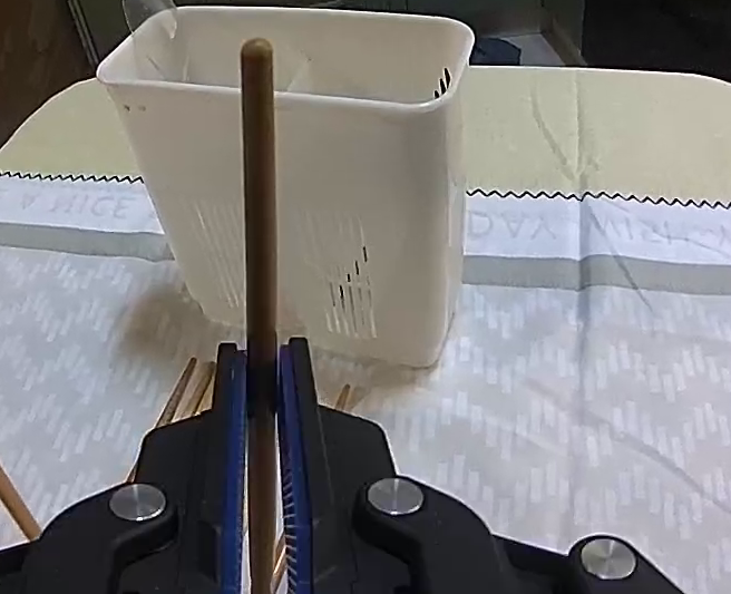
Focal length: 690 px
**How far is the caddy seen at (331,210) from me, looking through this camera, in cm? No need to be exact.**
26 cm

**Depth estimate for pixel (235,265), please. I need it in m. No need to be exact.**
0.32 m

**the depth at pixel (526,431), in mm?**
309 mm

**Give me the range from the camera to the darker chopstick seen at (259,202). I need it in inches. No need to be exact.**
4 in

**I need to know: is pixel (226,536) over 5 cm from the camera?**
yep

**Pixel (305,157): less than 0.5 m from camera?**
yep

